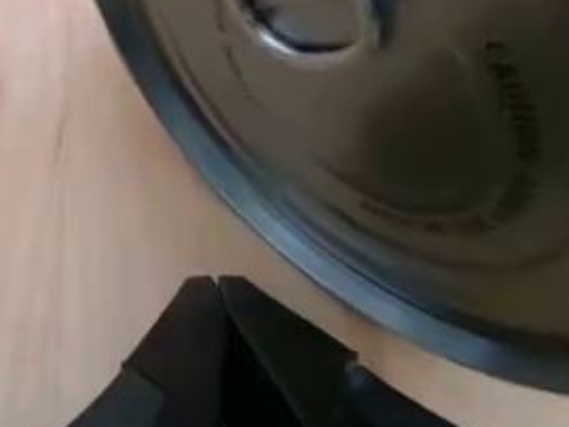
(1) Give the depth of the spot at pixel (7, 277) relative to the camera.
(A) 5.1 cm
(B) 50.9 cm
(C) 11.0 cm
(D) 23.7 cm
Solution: C
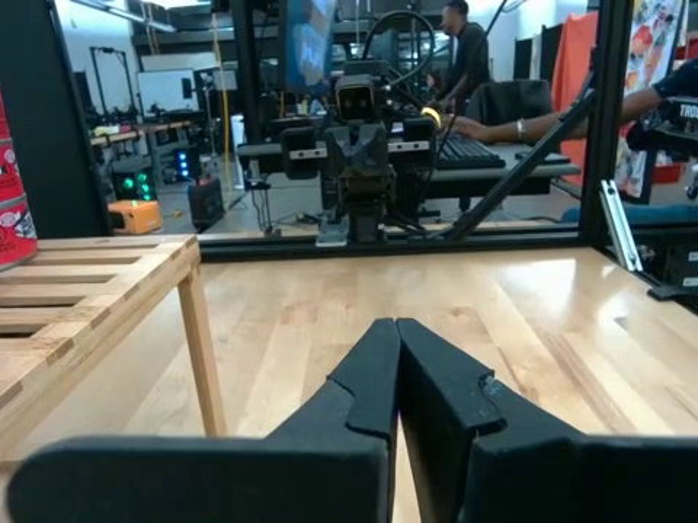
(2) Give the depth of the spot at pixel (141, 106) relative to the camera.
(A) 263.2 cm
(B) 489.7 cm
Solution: B
